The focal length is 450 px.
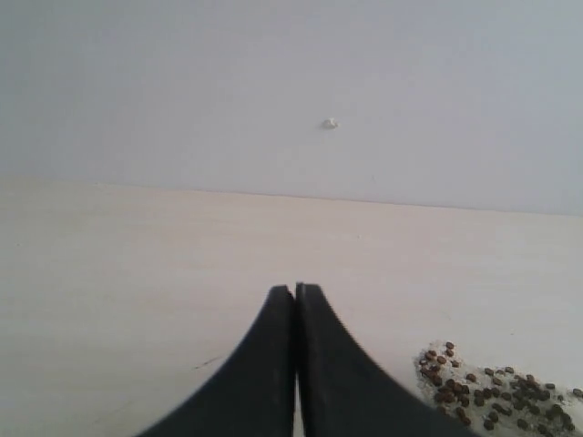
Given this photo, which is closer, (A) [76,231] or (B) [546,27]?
(A) [76,231]

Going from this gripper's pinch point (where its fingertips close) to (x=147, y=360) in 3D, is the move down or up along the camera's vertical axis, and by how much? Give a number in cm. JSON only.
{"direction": "down", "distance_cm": 10.7}

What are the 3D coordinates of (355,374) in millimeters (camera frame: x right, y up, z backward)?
(11, -29, -75)

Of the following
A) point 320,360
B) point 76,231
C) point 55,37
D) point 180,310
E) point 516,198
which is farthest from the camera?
point 516,198

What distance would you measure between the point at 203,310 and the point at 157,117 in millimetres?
333

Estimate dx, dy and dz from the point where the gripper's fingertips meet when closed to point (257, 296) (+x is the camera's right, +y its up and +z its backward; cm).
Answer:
(-3.7, -7.4, -36.5)

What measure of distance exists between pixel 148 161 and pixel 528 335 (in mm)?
556

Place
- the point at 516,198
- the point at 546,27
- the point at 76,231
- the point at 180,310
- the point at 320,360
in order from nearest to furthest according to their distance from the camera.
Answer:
1. the point at 320,360
2. the point at 180,310
3. the point at 76,231
4. the point at 546,27
5. the point at 516,198

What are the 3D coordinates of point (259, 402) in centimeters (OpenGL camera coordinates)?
(-0.5, -3.0, -6.7)

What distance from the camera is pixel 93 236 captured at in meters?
0.559

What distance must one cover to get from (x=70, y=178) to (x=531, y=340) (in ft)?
2.145

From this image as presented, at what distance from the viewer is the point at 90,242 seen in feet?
1.788

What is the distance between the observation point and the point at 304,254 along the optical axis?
579 mm

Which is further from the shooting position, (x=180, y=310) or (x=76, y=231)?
(x=76, y=231)

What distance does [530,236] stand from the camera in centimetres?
71.3

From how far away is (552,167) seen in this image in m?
0.777

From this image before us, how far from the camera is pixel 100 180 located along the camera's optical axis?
2.296 feet

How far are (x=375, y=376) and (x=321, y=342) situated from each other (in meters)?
0.014

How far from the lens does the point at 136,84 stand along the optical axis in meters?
0.641

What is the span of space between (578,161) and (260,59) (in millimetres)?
570

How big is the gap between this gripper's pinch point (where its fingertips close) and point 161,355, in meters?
0.315

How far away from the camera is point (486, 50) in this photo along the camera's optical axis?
675 millimetres

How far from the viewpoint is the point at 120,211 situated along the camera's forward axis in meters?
0.624

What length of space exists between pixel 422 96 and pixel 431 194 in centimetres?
17.4

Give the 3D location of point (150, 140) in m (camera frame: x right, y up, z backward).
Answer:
(-0.210, 0.087, -0.680)

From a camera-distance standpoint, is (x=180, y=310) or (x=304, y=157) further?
(x=304, y=157)

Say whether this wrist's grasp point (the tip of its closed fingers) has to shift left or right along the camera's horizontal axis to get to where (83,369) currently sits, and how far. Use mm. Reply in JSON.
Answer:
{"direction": "left", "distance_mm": 171}
